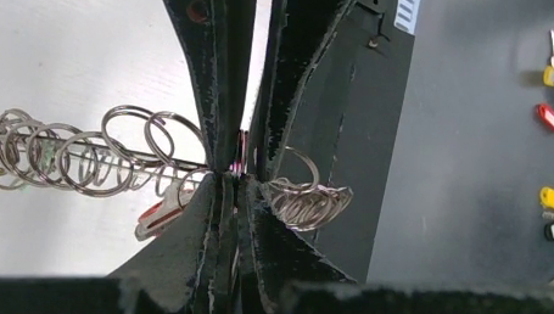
- What's the depth of the surface at (544, 225) in this frame (centimetres)? Number only.
= 65.5
- Depth reading at the surface at (59, 258) (centimetres)? Number only.
= 36.8
- Out of the surface at (82, 198) and the surface at (255, 231), which is closer in?
= surface at (255, 231)
- Which of these is closer to the viewer: the surface at (23, 233) or the surface at (233, 77)?
= surface at (233, 77)
- What is the depth value of the surface at (453, 181) (centimetres)? Number only.
= 57.6
